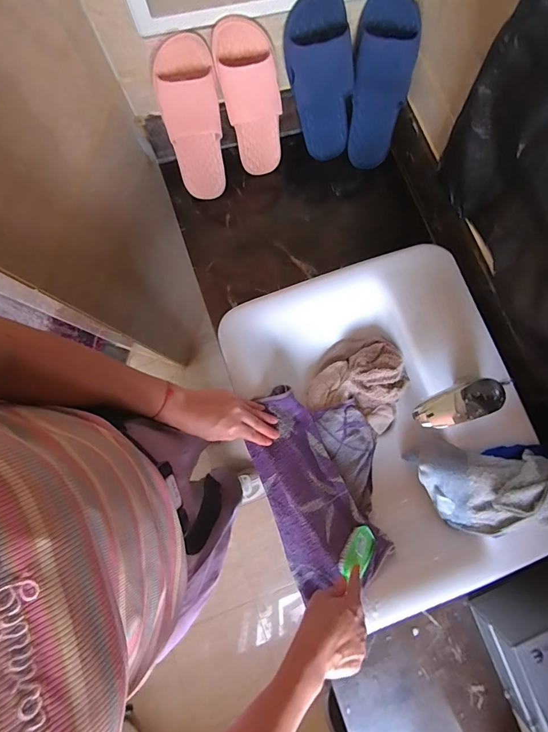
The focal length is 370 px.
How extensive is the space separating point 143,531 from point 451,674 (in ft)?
2.03

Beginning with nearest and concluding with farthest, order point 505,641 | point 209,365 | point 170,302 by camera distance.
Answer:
point 505,641 → point 170,302 → point 209,365

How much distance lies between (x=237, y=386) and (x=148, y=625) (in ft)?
1.08

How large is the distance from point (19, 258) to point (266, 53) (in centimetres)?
49.0

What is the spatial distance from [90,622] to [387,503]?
22.85 inches

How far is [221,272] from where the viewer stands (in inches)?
28.51

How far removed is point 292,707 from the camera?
0.39 metres

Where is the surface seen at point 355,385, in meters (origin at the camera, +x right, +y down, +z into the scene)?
(0.148, 0.032, 0.662)

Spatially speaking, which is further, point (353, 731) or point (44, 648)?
point (353, 731)

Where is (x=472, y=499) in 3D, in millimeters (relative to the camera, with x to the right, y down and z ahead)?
(295, 195, 547)

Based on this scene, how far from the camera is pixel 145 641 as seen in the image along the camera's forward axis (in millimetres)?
349

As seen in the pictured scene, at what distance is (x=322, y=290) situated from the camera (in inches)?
24.77

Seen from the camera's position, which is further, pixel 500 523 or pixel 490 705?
pixel 490 705

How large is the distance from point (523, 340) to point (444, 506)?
0.951 feet

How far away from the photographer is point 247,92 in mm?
593

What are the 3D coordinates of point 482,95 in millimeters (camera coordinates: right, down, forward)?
(257, -333, 427)

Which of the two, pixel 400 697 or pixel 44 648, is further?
pixel 400 697

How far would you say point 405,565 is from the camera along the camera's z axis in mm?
617

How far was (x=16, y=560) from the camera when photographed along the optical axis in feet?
0.59

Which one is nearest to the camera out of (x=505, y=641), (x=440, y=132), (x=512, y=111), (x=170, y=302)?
(x=512, y=111)

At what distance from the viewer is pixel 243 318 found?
612mm

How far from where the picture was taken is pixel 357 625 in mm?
467

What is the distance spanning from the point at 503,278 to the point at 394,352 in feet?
0.69
